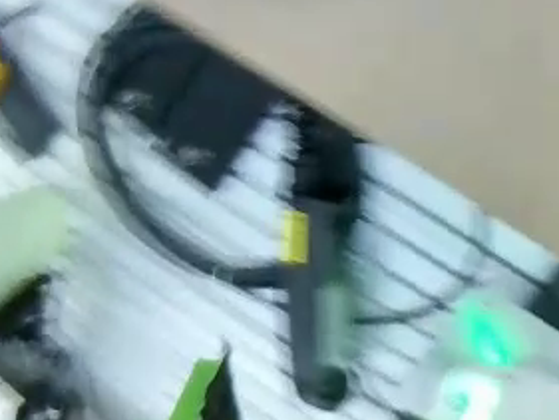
In terms of distance from the camera, does the spot at pixel (x=359, y=12) exceed the spot at pixel (x=158, y=88)?
No

In this picture, how far from the camera is the spot at pixel (x=526, y=172), in m?
0.30 m, roughly.

Which is closest to the camera between the spot at pixel (x=363, y=78) and the spot at pixel (x=152, y=397)?
I'd say the spot at pixel (x=363, y=78).

